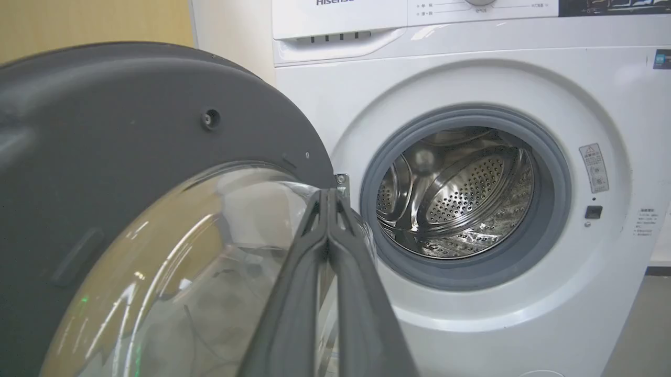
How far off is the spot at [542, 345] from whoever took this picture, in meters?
0.467m
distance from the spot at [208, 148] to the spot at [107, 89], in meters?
0.069m
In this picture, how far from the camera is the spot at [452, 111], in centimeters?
38.4cm
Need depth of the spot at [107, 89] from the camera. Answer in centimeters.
13.2cm
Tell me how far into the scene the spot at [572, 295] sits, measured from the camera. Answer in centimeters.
42.4cm
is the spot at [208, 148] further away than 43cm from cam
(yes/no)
no
